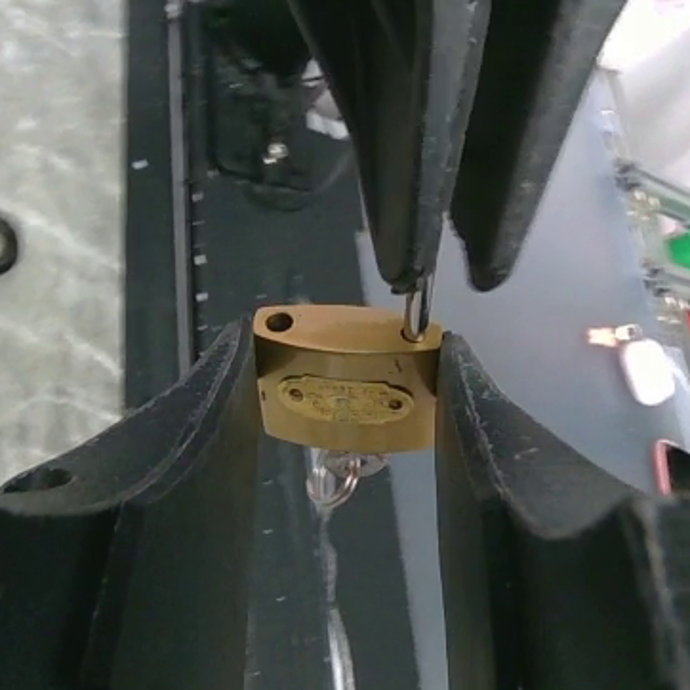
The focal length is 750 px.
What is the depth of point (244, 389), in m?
0.12
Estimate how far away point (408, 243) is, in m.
0.12
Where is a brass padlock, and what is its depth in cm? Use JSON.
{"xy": [345, 384], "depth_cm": 14.5}
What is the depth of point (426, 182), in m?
0.11
